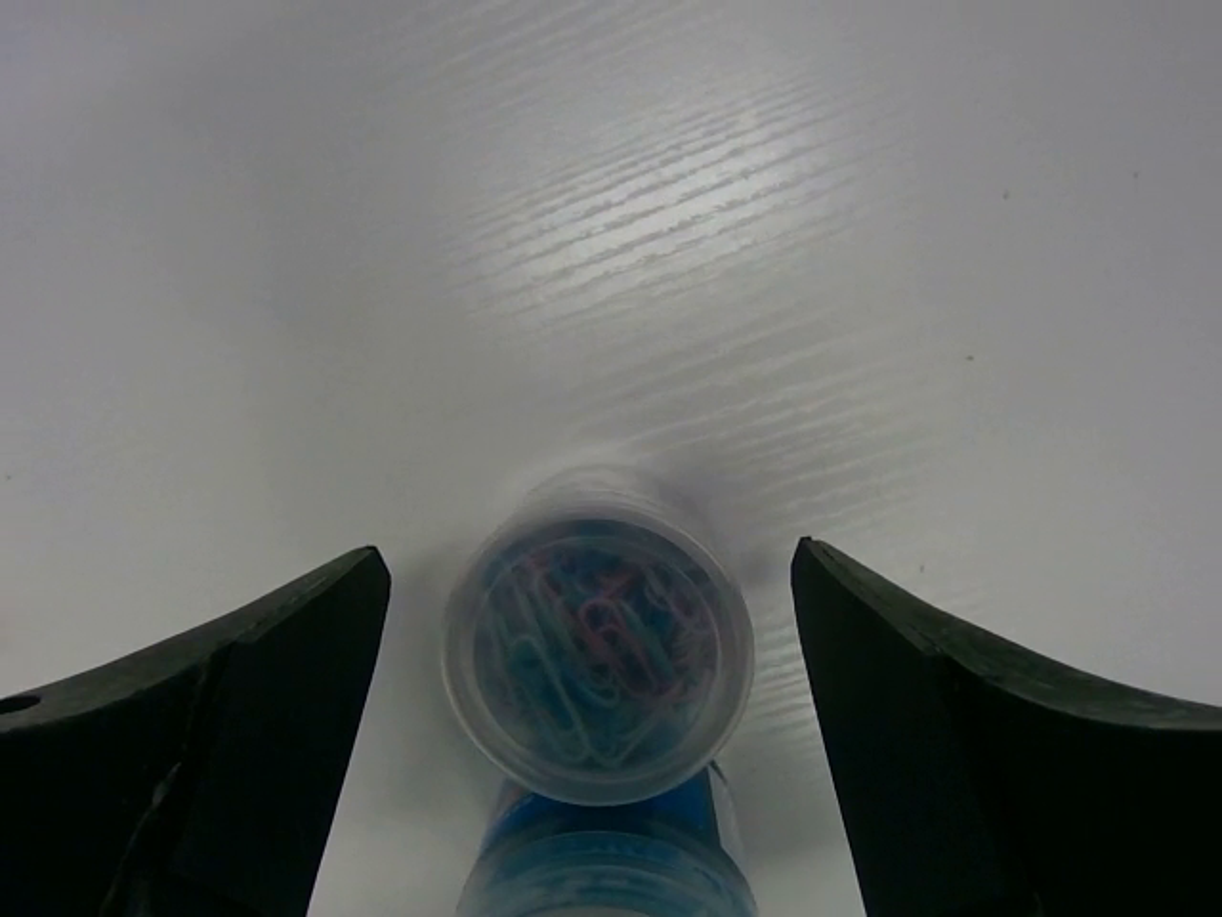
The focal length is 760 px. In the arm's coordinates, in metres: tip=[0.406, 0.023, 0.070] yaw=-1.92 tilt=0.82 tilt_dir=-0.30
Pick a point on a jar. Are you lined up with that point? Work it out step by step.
Jar: at (598, 660)
Going straight down, the gripper lands at: (588, 561)
Gap right in the picture ≈ 0.002 m
Gap up in the picture ≈ -0.018 m
Picture right, in the arm's axes = (cos(yaw), sin(yaw)) = (cos(-1.92), sin(-1.92)) = (-0.342, -0.940)
Picture up, in the arm's axes = (-sin(yaw), cos(yaw)) = (0.940, -0.342)
Move = gap right × picture right + gap up × picture up = 0.002 × (-0.342, -0.940) + (-0.018) × (0.940, -0.342) = (-0.018, 0.004) m
Goal = tip + move = (0.406, 0.023) + (-0.018, 0.004) = (0.388, 0.027) m
Length of the move = √((-0.018)² + 0.004²) = 0.018 m
Lined up (within 0.02 m)? 0.018 < 0.02, so yes
